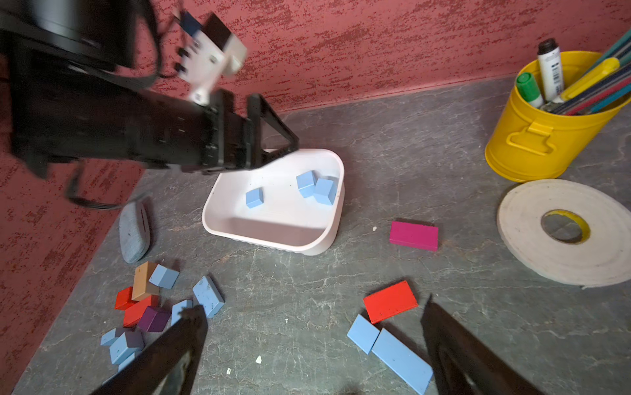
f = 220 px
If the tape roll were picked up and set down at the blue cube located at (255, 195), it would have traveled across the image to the left.
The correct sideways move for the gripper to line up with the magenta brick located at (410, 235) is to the right.
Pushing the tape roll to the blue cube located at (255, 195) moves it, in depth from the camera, farther
